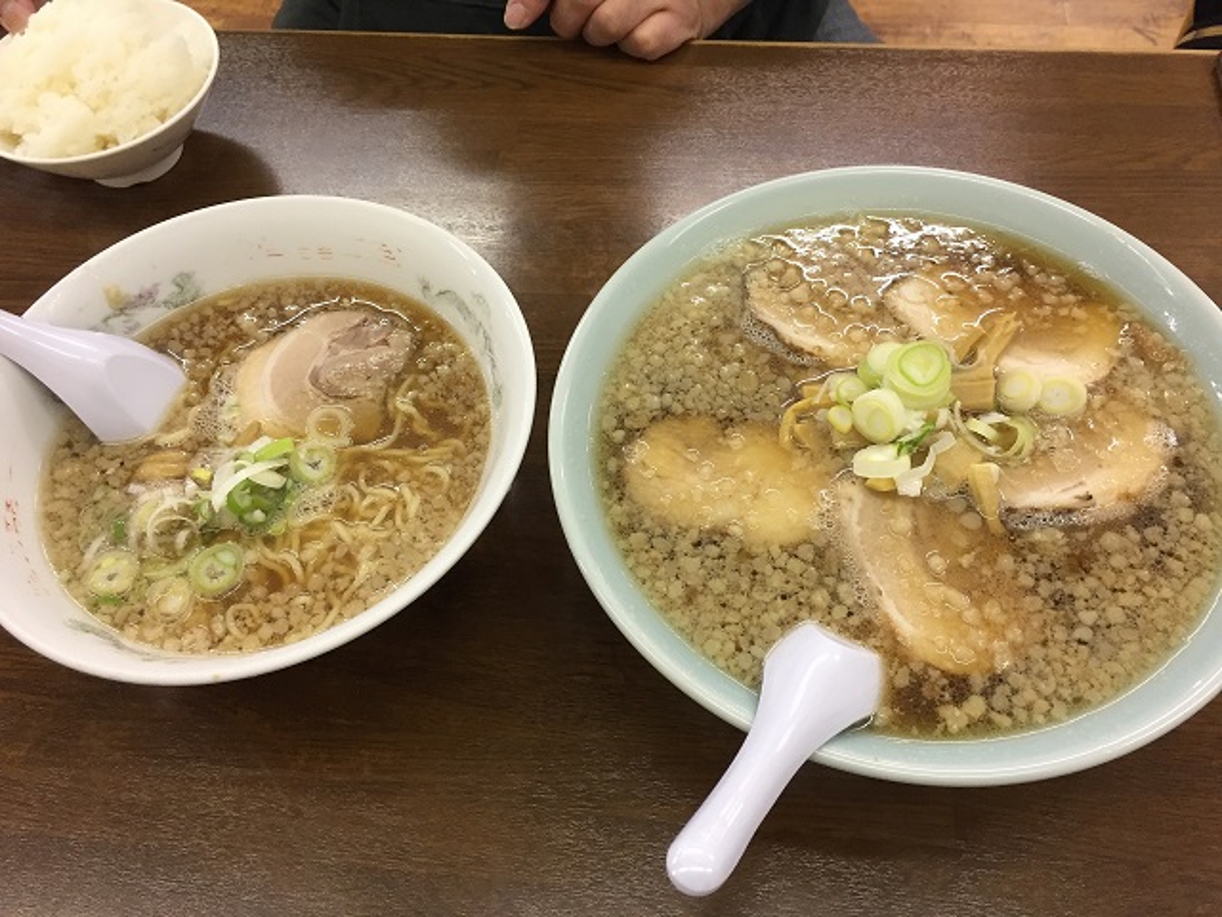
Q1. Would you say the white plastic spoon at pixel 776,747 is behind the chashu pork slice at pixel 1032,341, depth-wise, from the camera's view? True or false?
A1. false

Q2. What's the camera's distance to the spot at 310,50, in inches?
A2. around 32.5 in

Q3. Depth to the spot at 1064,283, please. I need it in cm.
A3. around 64.0 cm

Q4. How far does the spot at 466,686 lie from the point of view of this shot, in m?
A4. around 0.570 m

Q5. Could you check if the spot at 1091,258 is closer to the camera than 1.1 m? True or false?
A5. true

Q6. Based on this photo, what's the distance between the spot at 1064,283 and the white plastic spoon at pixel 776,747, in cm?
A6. around 30.8 cm

